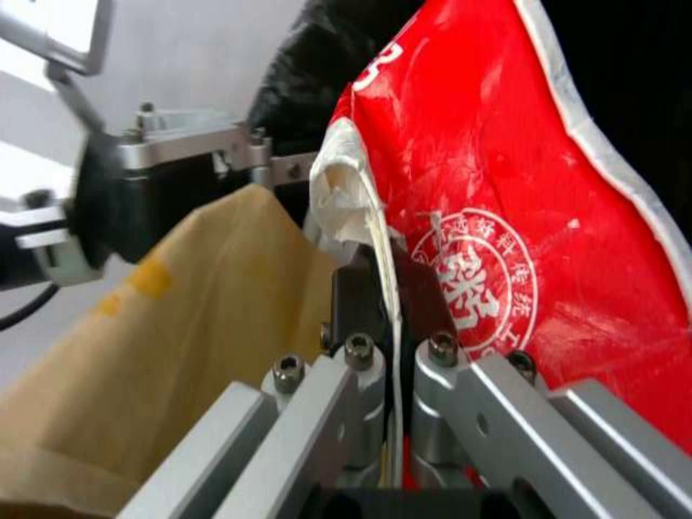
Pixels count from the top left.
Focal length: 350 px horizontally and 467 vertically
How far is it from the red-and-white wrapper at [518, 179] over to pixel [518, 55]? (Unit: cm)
approx 3.4cm
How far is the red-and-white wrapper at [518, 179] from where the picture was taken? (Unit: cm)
12.5cm.
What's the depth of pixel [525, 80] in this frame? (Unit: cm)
I'd say 12.4cm.
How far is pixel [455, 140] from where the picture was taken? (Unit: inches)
About 5.2in.
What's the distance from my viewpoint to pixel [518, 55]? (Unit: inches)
Around 4.9in.
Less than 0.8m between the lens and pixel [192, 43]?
Yes.
